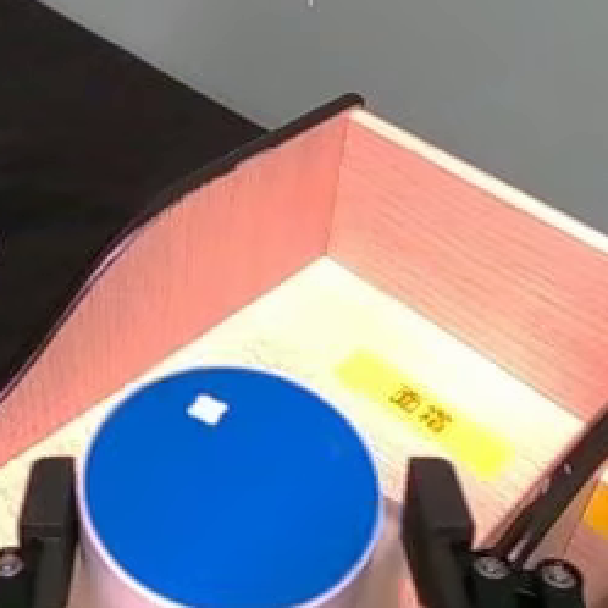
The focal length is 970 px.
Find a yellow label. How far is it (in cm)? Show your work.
Position in the image: (367, 372)
Edge pixels: (344, 361), (504, 465)
Size in the image = sqrt((504 - 344)**2 + (465 - 361)**2) = 191 px
True size ~ 5.0 cm
Distance from the camera = focal length * true size / size in the image = 970 * 5.0 / 191 = 25.4 cm
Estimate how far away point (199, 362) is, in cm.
26.7
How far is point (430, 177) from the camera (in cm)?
26.2
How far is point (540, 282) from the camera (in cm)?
24.8
